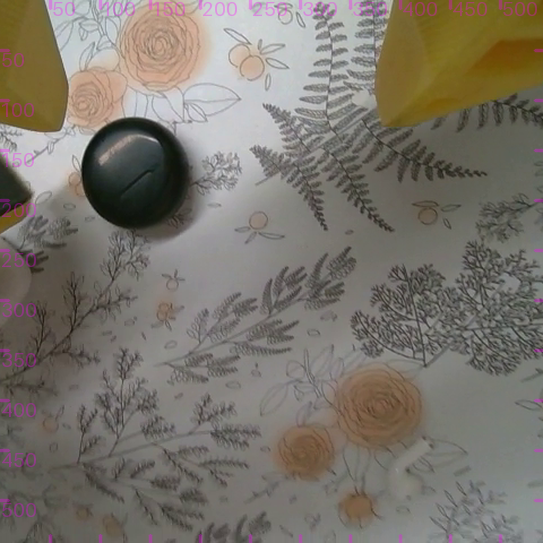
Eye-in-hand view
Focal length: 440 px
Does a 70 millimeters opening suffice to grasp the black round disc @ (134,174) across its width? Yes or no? Yes
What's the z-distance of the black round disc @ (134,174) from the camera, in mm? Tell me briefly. About 190 millimeters.
